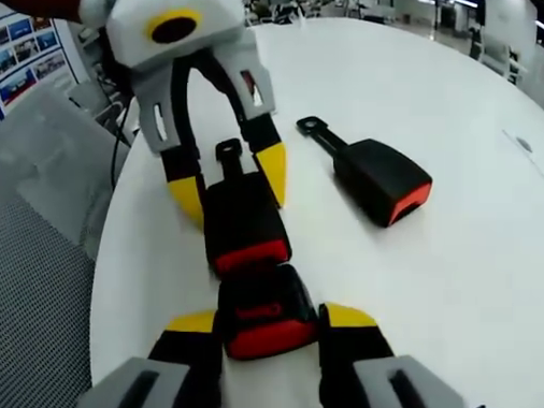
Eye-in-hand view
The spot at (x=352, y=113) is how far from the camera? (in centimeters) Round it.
25
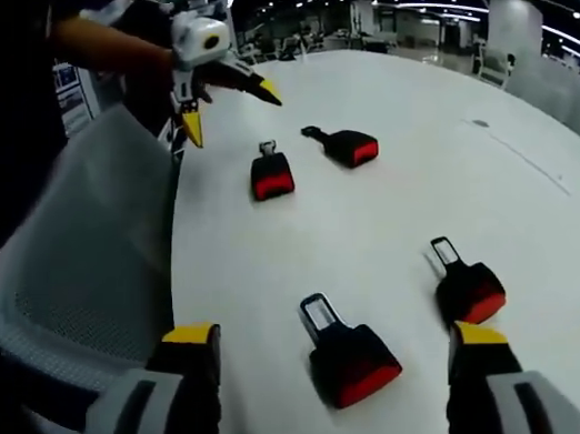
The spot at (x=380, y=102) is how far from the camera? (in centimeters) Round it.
47
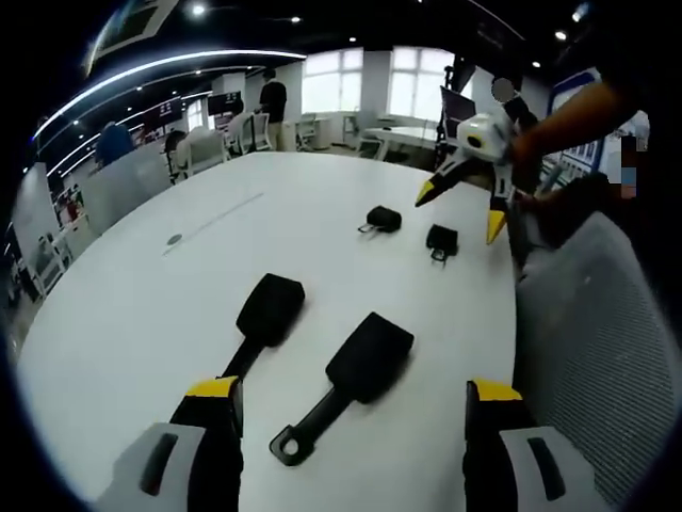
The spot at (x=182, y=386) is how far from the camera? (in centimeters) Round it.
16
